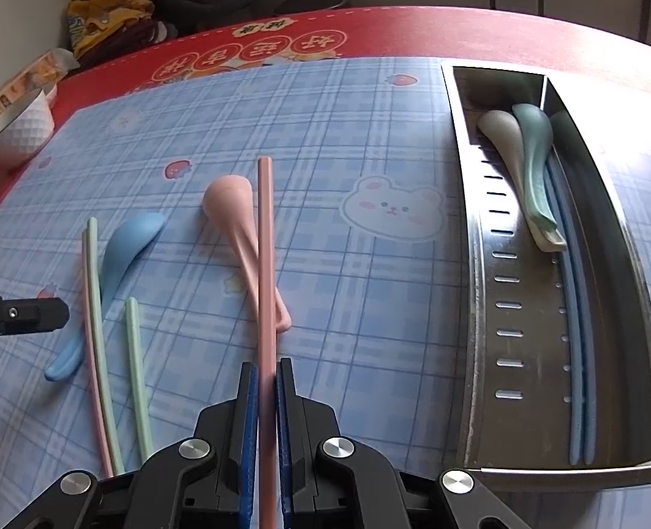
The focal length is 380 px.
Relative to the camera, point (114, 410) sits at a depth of 180 millimetres.
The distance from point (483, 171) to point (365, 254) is 106 millimetres.
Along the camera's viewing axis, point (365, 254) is 216 millimetres out.
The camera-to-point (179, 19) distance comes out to 860 millimetres.
